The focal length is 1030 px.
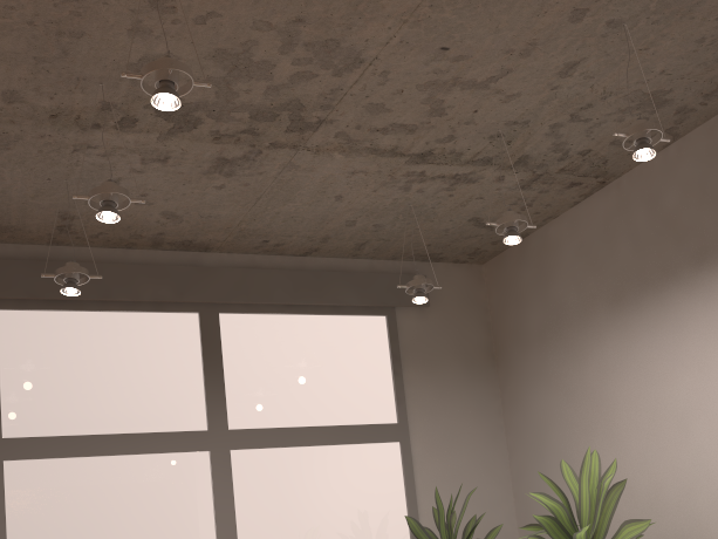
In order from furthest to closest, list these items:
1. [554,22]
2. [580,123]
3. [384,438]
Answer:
1. [384,438]
2. [580,123]
3. [554,22]

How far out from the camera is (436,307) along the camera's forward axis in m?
5.73

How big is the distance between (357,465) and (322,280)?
3.22 ft

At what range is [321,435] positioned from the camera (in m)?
5.21

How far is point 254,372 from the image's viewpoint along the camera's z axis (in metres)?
5.19

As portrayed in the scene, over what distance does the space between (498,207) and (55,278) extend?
2.10m

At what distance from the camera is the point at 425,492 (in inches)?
211

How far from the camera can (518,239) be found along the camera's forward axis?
4.05 meters

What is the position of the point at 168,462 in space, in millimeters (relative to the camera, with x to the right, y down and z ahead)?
(-900, 909, 4878)

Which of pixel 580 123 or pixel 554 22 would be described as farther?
pixel 580 123

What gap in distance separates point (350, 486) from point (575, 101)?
228cm

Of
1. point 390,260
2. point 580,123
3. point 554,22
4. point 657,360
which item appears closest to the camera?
point 554,22

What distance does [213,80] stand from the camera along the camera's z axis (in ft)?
11.9

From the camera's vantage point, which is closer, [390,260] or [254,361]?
[254,361]

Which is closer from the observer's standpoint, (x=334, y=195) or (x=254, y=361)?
(x=334, y=195)

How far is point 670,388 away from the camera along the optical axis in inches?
174

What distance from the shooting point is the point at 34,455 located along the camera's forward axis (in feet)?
15.3

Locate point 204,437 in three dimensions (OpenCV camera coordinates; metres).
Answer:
(-0.74, 0.81, 4.98)

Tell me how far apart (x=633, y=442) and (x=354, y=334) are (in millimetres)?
1598

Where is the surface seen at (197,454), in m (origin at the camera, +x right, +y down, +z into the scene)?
(-0.77, 0.88, 4.94)

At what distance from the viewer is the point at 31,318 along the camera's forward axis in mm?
4856

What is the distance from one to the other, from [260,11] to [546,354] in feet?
8.86

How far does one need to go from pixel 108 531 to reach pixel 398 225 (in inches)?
78.8
